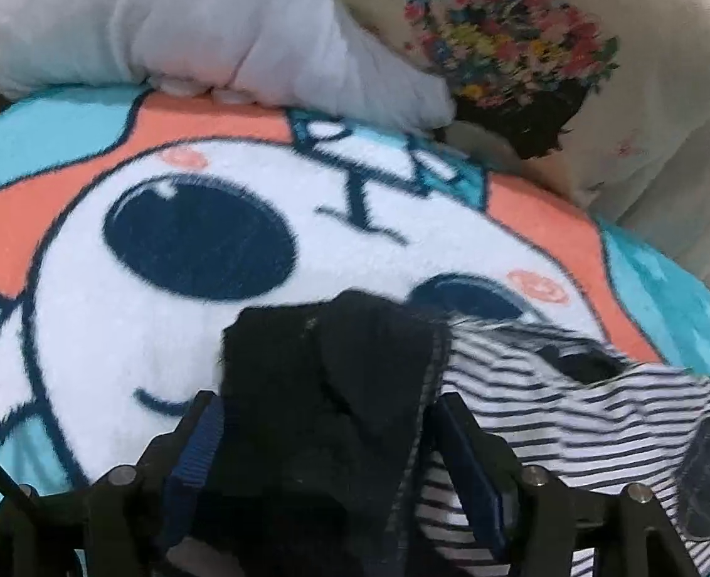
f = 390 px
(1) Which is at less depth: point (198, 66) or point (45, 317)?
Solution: point (45, 317)
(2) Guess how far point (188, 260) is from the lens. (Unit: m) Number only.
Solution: 0.165
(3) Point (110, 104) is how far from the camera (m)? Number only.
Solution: 0.241
